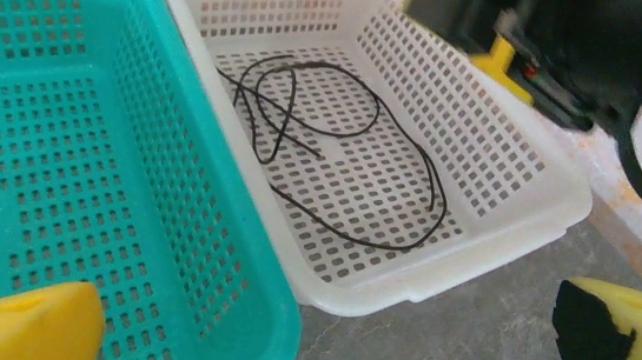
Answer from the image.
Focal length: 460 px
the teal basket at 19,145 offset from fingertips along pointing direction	23 cm.
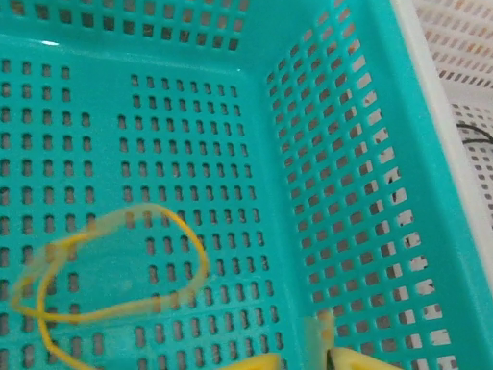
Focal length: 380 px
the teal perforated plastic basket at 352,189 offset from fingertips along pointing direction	12 cm.
